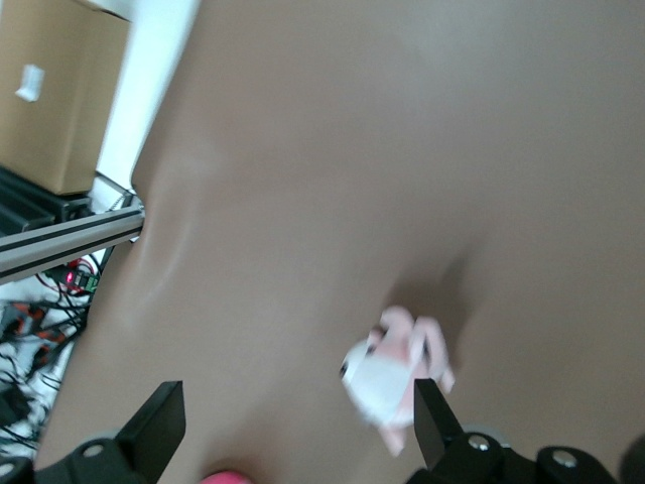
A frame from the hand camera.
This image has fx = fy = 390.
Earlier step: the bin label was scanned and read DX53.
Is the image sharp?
No, the image looks soft and slightly blurry.
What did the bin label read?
The bin label read DX53.
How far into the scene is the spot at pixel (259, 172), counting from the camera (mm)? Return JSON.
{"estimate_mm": 599}
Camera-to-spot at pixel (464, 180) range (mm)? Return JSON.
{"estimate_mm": 535}
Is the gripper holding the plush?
No, the plush is lying on the brown surface.
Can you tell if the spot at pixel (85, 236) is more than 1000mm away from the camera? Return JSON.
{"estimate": false}
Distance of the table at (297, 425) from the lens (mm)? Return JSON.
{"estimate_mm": 706}
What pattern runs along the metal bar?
Stripes
